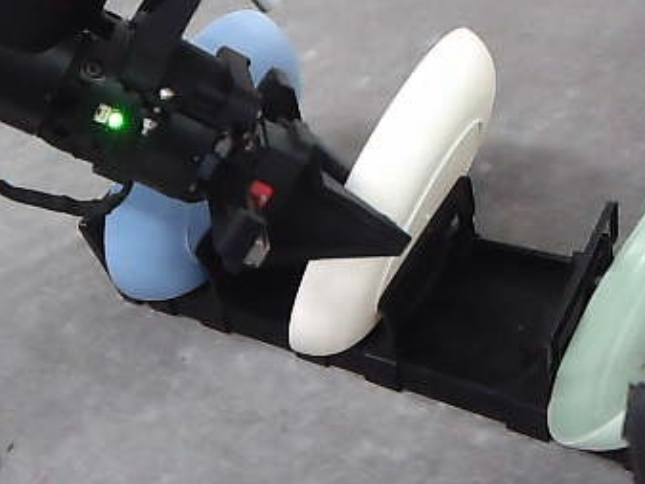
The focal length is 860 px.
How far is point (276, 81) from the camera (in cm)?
44.1
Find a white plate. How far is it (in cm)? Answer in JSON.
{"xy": [423, 144], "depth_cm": 38.6}
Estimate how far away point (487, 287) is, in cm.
53.9
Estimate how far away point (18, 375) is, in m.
0.605
